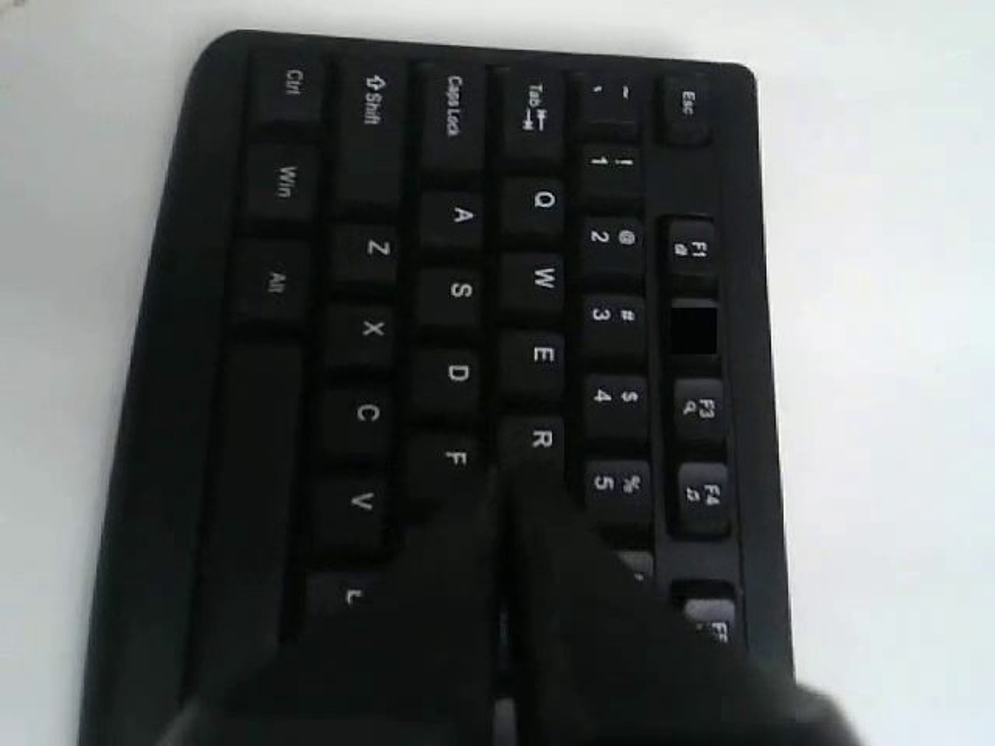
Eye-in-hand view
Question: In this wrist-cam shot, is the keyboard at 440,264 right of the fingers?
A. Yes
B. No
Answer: B

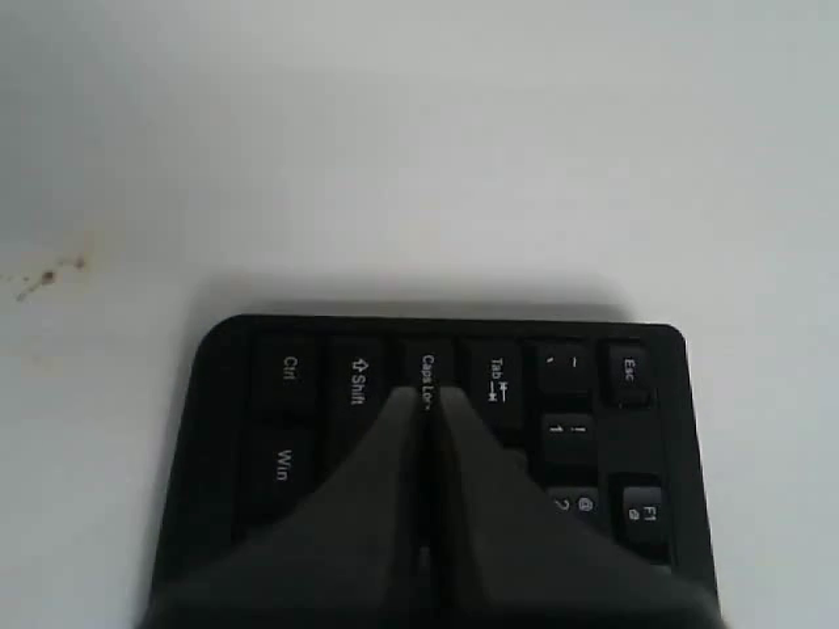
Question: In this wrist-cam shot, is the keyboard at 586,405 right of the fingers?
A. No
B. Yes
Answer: B

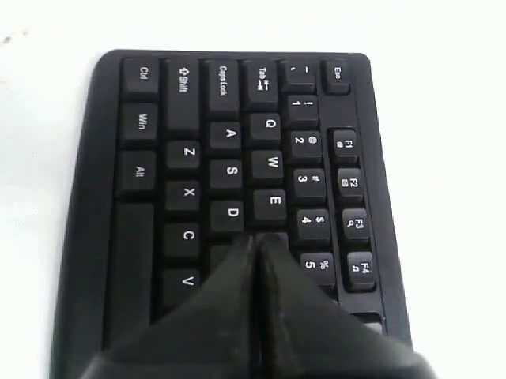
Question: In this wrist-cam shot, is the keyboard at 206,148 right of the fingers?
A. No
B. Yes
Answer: A

